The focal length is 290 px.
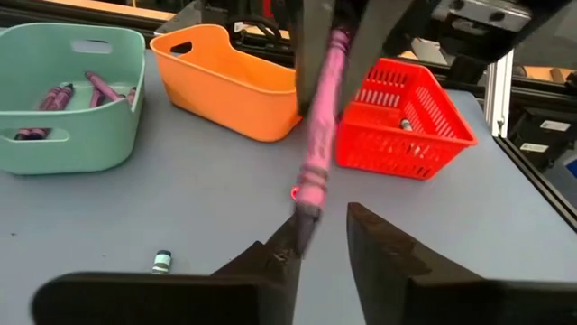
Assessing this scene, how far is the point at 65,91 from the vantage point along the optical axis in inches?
10.88

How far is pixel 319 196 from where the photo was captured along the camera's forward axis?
81 millimetres

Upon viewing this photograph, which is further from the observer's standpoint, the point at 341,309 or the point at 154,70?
the point at 154,70

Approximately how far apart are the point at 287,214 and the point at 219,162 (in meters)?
0.076

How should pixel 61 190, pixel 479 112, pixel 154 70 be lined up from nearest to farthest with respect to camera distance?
pixel 61 190 → pixel 154 70 → pixel 479 112

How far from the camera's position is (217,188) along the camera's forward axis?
22.7cm

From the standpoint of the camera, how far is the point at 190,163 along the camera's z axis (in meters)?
0.242

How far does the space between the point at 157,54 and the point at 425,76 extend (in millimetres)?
277

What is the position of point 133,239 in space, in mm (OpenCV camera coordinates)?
(-99, 47, 184)

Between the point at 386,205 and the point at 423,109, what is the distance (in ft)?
0.444

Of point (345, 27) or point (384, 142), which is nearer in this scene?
point (345, 27)

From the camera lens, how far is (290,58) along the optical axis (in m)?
0.404

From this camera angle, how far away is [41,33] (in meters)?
0.262

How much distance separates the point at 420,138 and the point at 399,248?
0.591ft

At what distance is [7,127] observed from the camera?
0.562 ft

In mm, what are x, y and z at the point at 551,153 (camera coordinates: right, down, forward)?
(445, -21, 494)

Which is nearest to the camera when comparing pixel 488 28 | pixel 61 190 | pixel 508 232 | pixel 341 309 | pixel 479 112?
pixel 488 28

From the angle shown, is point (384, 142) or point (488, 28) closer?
point (488, 28)

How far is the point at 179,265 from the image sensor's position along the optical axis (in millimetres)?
176

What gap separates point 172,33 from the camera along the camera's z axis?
0.297 metres

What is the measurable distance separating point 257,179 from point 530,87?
19.27 inches

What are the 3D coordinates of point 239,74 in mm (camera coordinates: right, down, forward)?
(-62, -109, 349)
